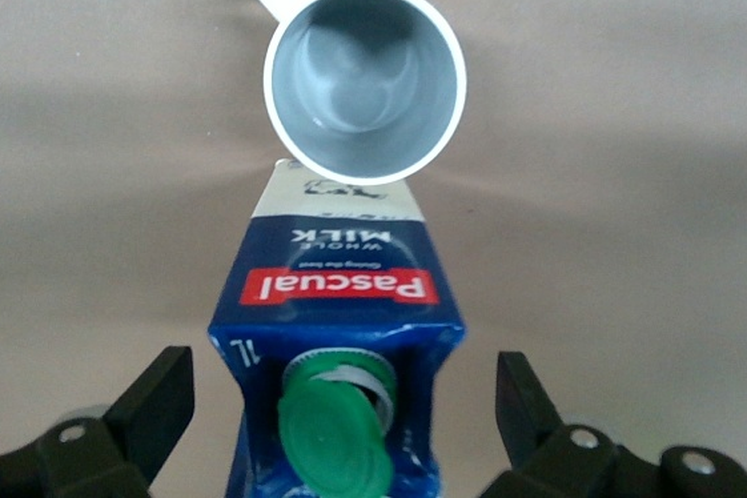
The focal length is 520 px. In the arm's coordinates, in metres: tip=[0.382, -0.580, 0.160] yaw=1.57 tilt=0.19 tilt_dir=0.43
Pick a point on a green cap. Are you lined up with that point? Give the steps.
Green cap: pixel (330, 425)
Spot straight below the gripper: (345, 379)
Error right in the picture ≈ -0.004 m
Error up in the picture ≈ 0.013 m, ignoring height (the point only appears below the landing spot because of the viewpoint)
Picture right, in the arm's axes = (cos(yaw), sin(yaw)) = (cos(1.57), sin(1.57)) = (0.001, 1.000)
Picture up, in the arm's axes = (-sin(yaw), cos(yaw)) = (-1.000, 0.001)
Move = error right · picture right + error up · picture up = -0.004 · (0.001, 1.000) + 0.013 · (-1.000, 0.001) = (-0.013, -0.004) m
Goal = tip + move = (0.382, -0.580) + (-0.013, -0.004) = (0.369, -0.584) m
Distance to move = √((-0.013)² + (-0.004)²) = 0.014 m
Lined up (within 0.02 m)? 0.014 < 0.02, so yes
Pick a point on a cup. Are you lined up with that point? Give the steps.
Cup: pixel (364, 59)
Spot straight below the gripper: (345, 379)
Error right in the picture ≈ 0.017 m
Error up in the picture ≈ 0.096 m
Picture right, in the arm's axes = (cos(yaw), sin(yaw)) = (cos(1.57), sin(1.57)) = (0.001, 1.000)
Picture up, in the arm's axes = (-sin(yaw), cos(yaw)) = (-1.000, 0.001)
Move = error right · picture right + error up · picture up = 0.017 · (0.001, 1.000) + 0.096 · (-1.000, 0.001) = (-0.096, 0.017) m
Goal = tip + move = (0.382, -0.580) + (-0.096, 0.017) = (0.286, -0.563) m
Distance to move = √((-0.096)² + 0.017²) = 0.097 m
Lined up (within 0.02 m)? 0.097 ≥ 0.02, so no
